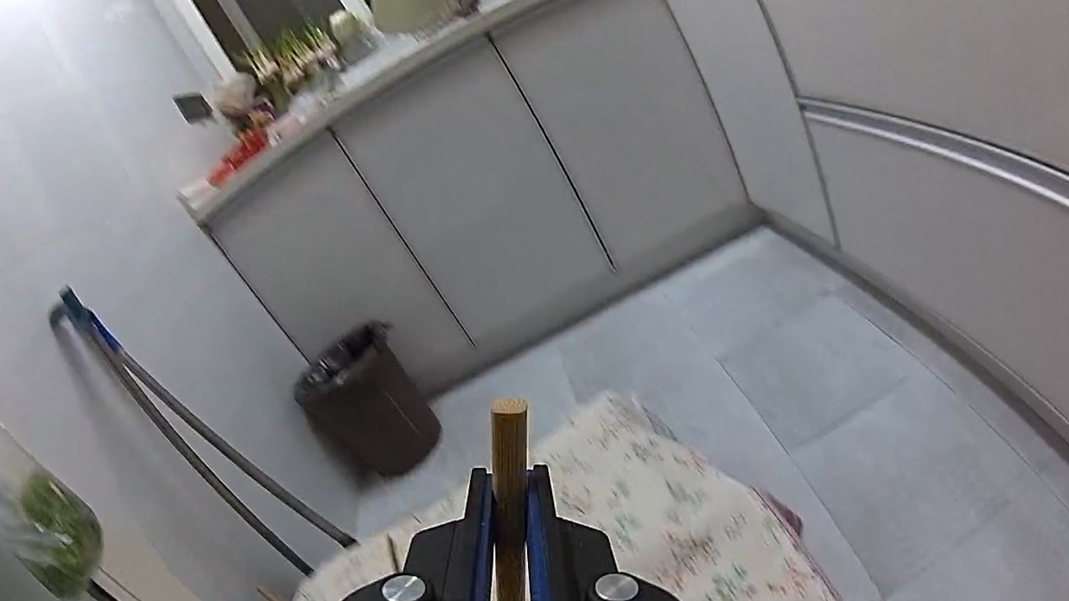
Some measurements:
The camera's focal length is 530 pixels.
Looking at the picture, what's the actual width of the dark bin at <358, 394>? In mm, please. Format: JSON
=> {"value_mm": 231}
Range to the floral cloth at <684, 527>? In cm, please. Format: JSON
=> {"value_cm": 45.1}
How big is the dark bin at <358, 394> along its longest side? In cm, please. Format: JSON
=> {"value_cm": 36.0}
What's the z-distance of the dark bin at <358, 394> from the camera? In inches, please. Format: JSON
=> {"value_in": 44.1}
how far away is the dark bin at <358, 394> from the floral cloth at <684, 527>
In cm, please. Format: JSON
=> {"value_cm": 83.1}
